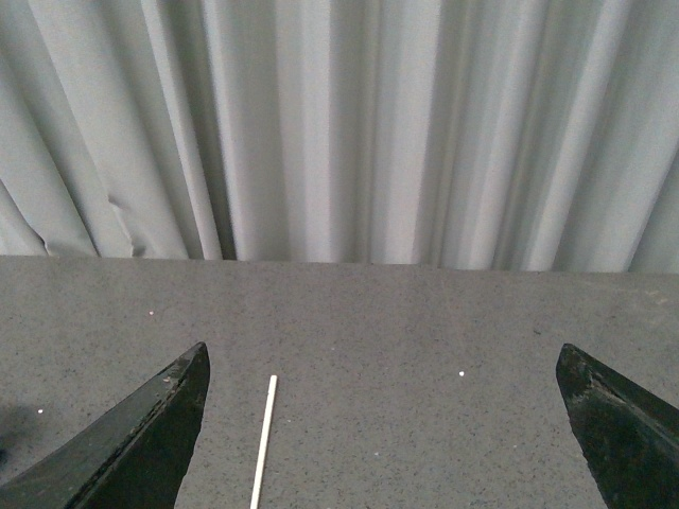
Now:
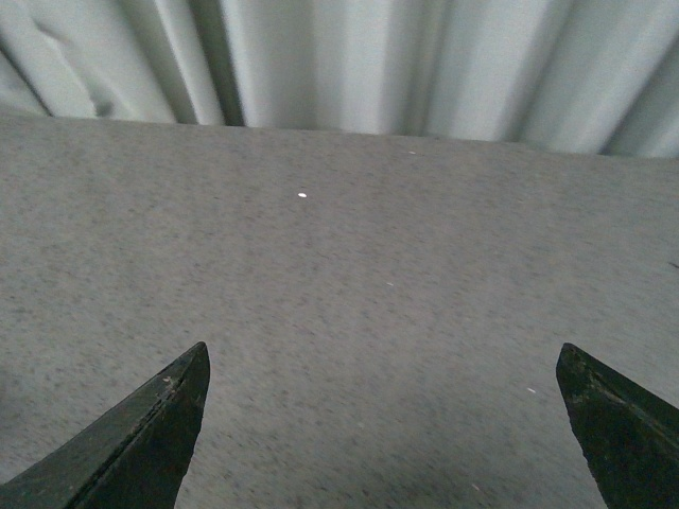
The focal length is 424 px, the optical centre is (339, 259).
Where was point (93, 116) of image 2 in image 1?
[130, 255]
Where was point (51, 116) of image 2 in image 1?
[100, 256]
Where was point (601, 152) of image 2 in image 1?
[489, 268]
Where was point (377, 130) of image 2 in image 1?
[330, 260]
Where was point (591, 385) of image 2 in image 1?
on the gripper
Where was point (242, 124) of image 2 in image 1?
[235, 258]
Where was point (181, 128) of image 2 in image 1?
[192, 262]
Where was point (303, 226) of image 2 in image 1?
[274, 316]
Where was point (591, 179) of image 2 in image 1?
[480, 284]
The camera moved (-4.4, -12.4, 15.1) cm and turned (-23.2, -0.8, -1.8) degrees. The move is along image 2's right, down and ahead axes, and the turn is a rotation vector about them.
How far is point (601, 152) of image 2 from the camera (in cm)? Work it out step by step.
In image 1: (489, 268)
Lens distortion: small
Without the rotation = (489, 268) rotated by (23.2, 0.8, 1.8) degrees = (510, 93)
Disparity in x = 510 - 601 = -91 px
Pixels from centre = 510 - 339 = 171 px
Depth = (focal length · move right - pixels from centre · move ahead) / disparity = (424 · (-4.4) - 171 · 15.1) / (-91) = (-1865.6 - 2582.1) / (-91) = -4447.7 / (-91) = 48.9 cm
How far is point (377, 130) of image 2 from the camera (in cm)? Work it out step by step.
In image 1: (330, 260)
Lens distortion: small
Without the rotation = (330, 260) rotated by (23.2, 0.8, 1.8) degrees = (338, 78)
Disparity in y = 78 - 130 = -52 px
Pixels from centre = 78 - 259 = -181 px
Depth = (focal length · move down - pixels from centre · move ahead) / disparity = (424 · (-12.4) - (-181) · 15.1) / (-52) = (-5257.6 - (-2733.1)) / (-52) = -2524.5 / (-52) = 48.5 cm
